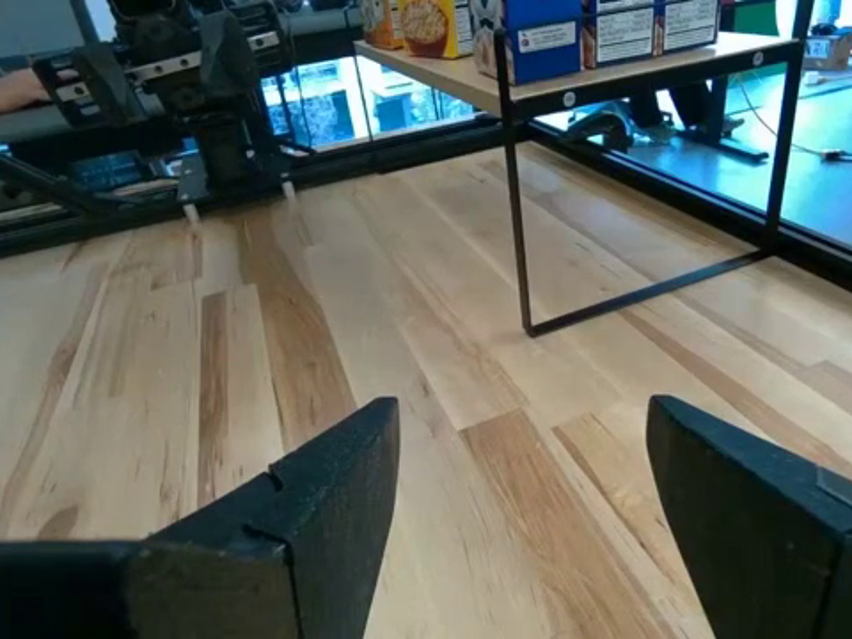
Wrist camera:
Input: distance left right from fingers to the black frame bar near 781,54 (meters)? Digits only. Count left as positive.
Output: -0.173
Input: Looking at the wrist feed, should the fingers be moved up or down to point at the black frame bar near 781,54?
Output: up
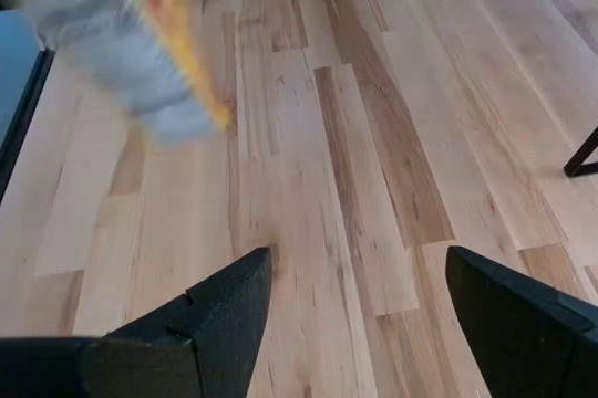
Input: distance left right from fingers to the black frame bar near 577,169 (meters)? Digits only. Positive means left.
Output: -0.206
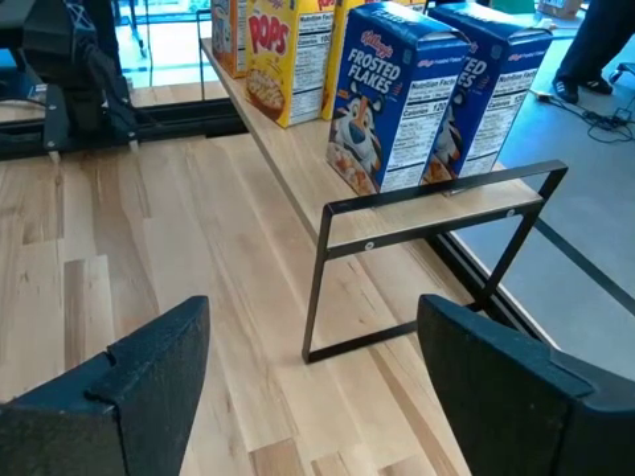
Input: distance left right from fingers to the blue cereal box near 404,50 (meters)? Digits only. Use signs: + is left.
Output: -0.063
